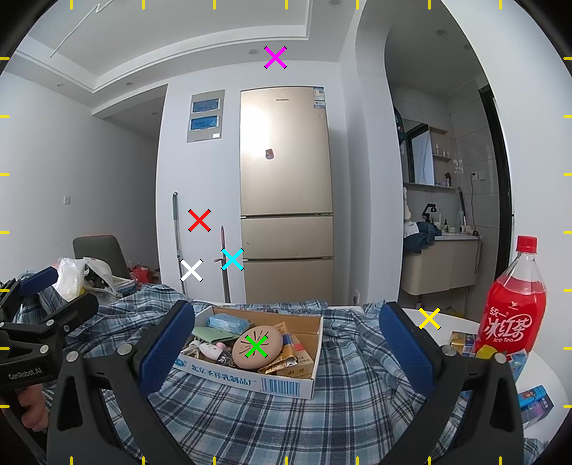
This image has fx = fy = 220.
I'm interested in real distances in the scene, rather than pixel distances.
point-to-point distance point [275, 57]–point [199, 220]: 5 feet
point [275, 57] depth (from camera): 5 feet
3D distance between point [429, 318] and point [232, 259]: 5 feet
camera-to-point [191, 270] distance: 6 feet
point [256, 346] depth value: 1 foot
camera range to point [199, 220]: 6 feet
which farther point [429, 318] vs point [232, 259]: Point [232, 259]
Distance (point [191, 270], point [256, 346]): 6 feet
